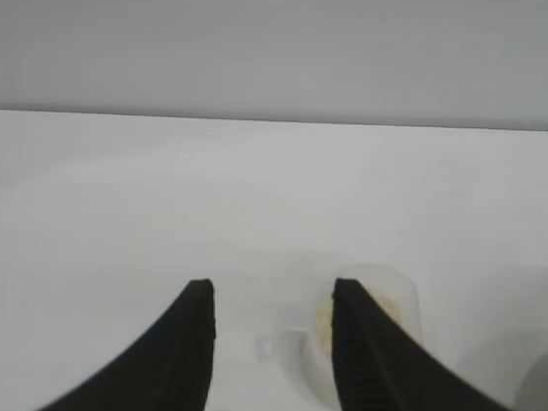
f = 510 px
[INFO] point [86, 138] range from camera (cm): 41
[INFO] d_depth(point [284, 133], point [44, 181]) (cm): 7
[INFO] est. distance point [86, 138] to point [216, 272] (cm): 16
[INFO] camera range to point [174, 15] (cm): 40
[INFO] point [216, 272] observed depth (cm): 35
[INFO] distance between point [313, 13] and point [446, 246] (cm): 21
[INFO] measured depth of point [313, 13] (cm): 40
